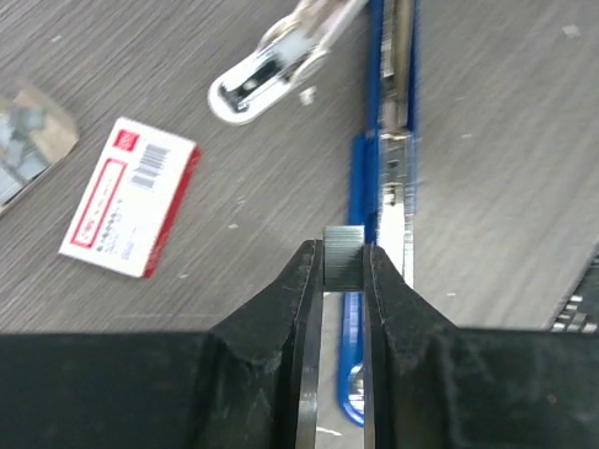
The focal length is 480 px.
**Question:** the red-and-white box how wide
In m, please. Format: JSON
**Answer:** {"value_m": 0.04}

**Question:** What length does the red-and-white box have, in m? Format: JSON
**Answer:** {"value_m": 0.07}

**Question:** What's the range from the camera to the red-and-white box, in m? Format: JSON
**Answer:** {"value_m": 0.22}

